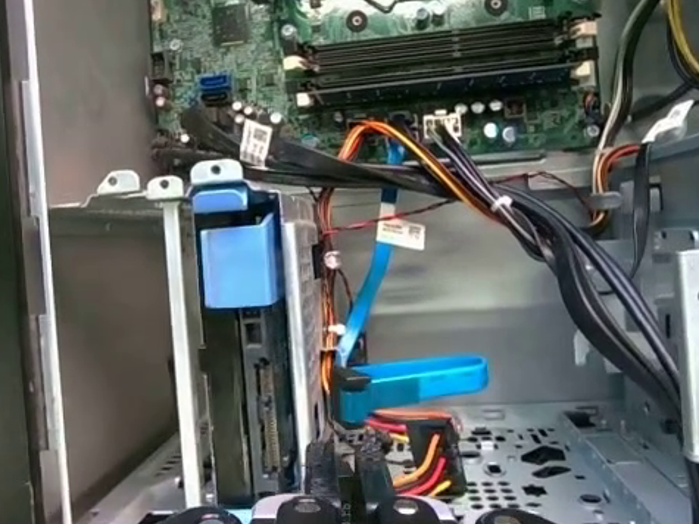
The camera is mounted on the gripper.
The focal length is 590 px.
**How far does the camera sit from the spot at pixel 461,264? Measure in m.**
approx. 0.34 meters

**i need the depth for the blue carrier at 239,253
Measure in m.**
approx. 0.19 meters

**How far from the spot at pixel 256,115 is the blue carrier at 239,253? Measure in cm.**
approx. 16 centimeters

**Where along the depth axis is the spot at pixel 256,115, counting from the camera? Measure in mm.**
approx. 324 millimeters

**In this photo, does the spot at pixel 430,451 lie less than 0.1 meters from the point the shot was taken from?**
no

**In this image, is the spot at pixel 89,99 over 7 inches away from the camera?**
yes

